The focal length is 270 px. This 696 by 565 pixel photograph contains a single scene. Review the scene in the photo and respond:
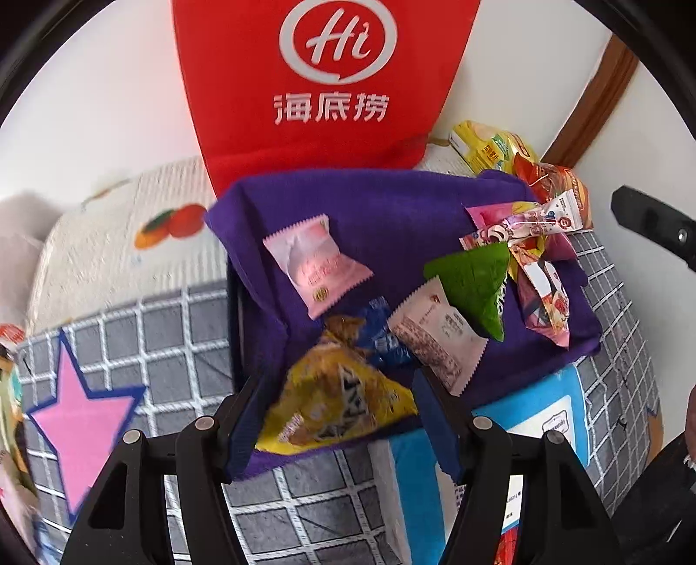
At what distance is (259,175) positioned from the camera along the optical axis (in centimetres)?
19.8

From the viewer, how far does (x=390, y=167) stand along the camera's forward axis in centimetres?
25.1

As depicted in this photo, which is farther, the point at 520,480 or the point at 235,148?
the point at 235,148

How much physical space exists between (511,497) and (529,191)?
31.2 centimetres

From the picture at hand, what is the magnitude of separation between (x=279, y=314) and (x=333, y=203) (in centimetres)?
10.7

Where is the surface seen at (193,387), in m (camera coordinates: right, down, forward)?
(-0.102, 0.058, 0.155)

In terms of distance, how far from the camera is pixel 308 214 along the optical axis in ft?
0.706

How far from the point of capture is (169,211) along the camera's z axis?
0.221 metres

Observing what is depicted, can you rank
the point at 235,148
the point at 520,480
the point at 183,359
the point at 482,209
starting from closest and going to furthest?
the point at 520,480, the point at 183,359, the point at 235,148, the point at 482,209

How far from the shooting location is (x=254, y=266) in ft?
0.575

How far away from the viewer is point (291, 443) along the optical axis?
102 millimetres

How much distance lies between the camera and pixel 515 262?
198 mm

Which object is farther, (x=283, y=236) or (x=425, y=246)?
(x=425, y=246)

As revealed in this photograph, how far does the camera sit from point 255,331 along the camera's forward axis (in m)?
0.166

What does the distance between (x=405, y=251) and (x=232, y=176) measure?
16.9cm

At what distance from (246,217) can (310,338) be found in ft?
0.339

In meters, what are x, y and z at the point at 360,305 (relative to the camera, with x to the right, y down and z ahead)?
(0.012, 0.003, 0.186)

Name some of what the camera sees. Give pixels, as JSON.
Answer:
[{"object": "yellow packet", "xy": [339, 399]}]
